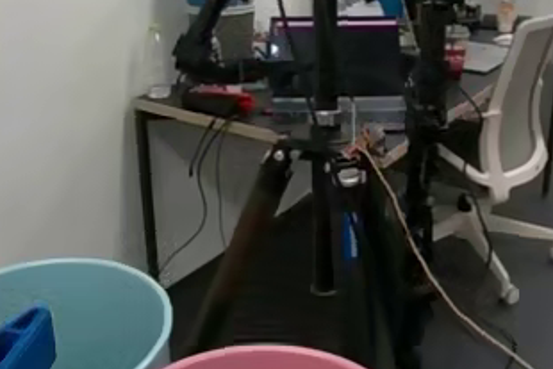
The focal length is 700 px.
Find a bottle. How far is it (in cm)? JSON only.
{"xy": [157, 75], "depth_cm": 206.3}
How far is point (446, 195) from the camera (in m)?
2.648
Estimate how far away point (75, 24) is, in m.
1.778
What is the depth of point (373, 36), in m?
1.930
